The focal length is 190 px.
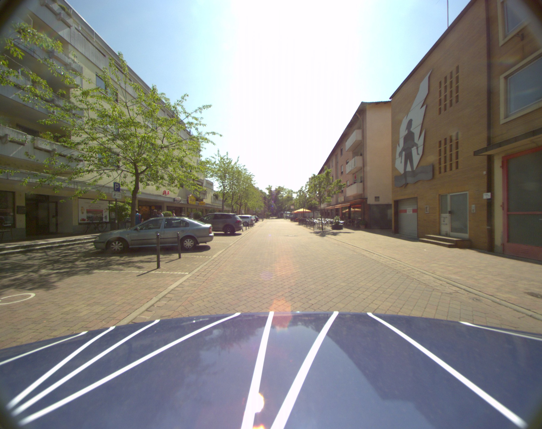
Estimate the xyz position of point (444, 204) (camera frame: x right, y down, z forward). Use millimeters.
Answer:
(8534, -589, 9424)

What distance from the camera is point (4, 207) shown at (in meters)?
9.47

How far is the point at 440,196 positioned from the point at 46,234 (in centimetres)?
2286

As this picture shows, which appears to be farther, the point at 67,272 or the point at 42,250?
the point at 42,250

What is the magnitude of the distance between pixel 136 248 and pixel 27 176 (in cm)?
634

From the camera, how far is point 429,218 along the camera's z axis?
10304 mm

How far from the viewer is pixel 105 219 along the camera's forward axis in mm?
14593

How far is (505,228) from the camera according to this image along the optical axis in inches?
260

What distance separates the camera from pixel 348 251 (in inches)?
344

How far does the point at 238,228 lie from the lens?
1393cm

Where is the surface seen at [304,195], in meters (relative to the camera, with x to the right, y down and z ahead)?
(5.49, -3.47, 32.16)

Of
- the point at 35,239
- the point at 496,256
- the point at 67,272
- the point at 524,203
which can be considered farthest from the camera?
the point at 35,239

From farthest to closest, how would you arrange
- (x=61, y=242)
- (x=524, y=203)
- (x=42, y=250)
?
1. (x=61, y=242)
2. (x=42, y=250)
3. (x=524, y=203)

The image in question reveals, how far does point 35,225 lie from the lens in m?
11.7

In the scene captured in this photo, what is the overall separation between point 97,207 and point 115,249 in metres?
9.92

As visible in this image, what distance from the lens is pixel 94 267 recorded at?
19.7 feet

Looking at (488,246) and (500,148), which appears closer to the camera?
(500,148)

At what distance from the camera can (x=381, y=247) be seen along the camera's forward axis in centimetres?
925

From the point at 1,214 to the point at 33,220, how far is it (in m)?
3.76

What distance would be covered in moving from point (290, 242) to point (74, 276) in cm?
887

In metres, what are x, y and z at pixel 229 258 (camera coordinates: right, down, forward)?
(-1.71, 1.65, 7.59)

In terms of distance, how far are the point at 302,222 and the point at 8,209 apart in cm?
2518

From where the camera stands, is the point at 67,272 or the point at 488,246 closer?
the point at 67,272
